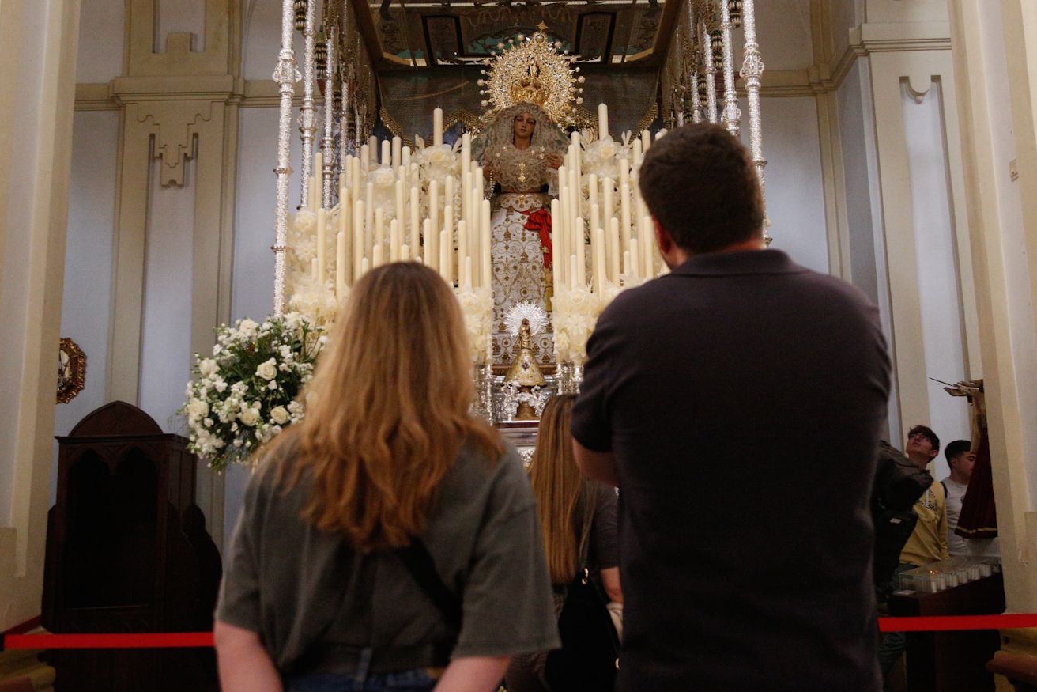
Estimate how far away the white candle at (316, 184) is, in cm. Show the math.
Edge pixels: (315, 153), (315, 210)
Real size: about 30.2 cm
Size in pixels = 210 - 153 = 57 px
Focal length: about 1160 px
Depth = focal length * real size / size in pixels = 1160 * 30.2 / 57 = 614.6 cm
